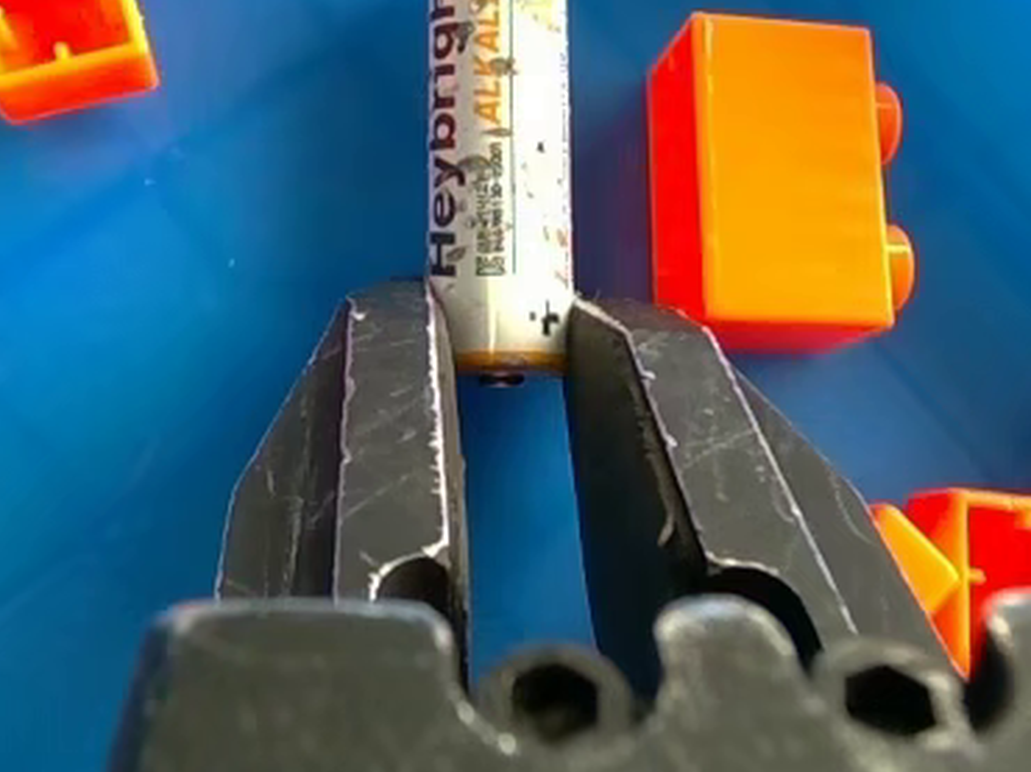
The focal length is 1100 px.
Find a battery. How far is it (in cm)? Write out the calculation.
Location: (500, 48)
Edge pixels: (430, 130), (567, 130)
Size in the image = 567 − 430 = 137 px
Real size ≈ 1.4 cm
Depth = focal length × real size / size in the image = 1100 × 1.4 / 137 = 11.2 cm
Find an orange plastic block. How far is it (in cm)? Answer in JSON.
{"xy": [48, 4], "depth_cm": 11.8}
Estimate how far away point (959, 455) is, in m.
0.12
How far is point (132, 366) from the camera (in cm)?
11.9
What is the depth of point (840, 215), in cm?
11.4
